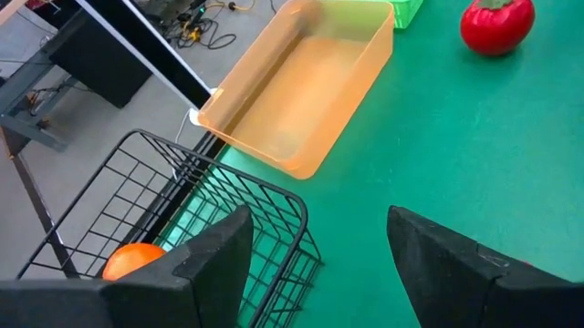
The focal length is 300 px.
[request] Give the red pepper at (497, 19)'s location relative to the fingertip point as (x, y, z) in inches; axes follow the camera with x right, y forward, z up.
[reply] (8.1, 7.9, 6.9)
